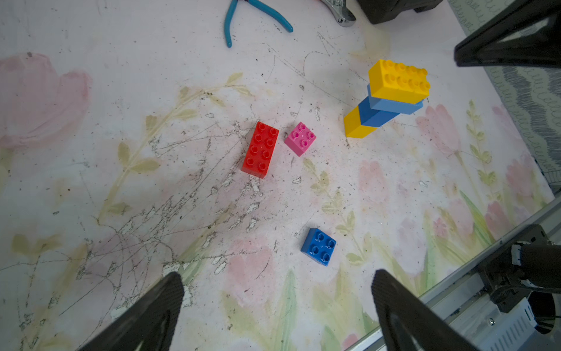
Tell me the distance from the viewpoint to the loose red brick at (x=261, y=149). -> 256 mm
Give me the range from the camera to point (x=95, y=163). -> 215 mm
Checking: how far is point (x=480, y=79) from my camera right now? -> 480 mm
which one is more distant point (x=158, y=267) or point (x=278, y=138) -> Point (x=278, y=138)
Any idea how far point (x=272, y=152) is from the loose red brick at (x=261, y=149)? -> 14 mm
I want to know how far point (x=272, y=152) is from the camera. -> 259 mm
Kindly provide the distance between point (x=278, y=138) and point (x=57, y=332). -> 292 mm
